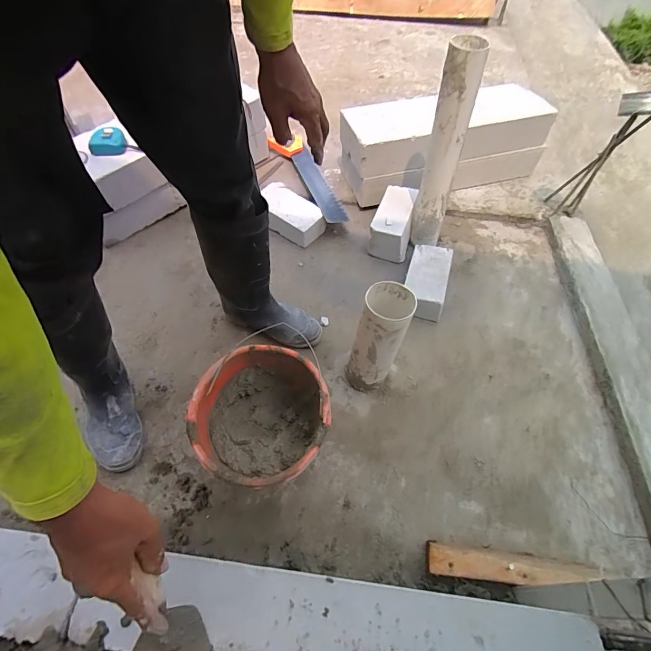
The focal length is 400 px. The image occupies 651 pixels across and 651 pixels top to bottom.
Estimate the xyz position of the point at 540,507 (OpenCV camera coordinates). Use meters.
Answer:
(0.406, 0.344, 0.754)

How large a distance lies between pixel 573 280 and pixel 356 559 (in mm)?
895

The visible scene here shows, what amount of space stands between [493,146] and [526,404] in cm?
101.8

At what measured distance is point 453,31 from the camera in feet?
6.799

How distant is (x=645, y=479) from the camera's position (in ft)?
2.482

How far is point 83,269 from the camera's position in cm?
51.3

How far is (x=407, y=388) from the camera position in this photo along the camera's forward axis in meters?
0.888

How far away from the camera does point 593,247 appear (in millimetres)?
1132

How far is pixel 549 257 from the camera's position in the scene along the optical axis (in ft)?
3.801

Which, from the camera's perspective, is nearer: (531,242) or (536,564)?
(536,564)

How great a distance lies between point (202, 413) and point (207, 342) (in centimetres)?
27.7

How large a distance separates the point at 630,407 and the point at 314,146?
81.8 cm

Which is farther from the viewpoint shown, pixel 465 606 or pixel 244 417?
pixel 244 417

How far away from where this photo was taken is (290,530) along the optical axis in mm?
709

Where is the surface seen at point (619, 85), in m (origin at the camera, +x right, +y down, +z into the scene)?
(1.363, -1.113, 1.852)

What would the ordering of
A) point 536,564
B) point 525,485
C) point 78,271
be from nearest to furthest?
point 78,271
point 536,564
point 525,485

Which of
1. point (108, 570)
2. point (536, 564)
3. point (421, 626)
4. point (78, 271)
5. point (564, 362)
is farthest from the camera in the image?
point (564, 362)

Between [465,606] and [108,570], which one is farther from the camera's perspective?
[465,606]

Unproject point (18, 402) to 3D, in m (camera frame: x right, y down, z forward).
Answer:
(-0.210, 0.052, 0.273)

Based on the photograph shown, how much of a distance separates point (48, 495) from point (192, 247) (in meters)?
0.917

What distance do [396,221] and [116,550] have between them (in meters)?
0.931

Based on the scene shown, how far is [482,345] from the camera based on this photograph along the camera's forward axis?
966 mm

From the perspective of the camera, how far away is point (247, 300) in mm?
861
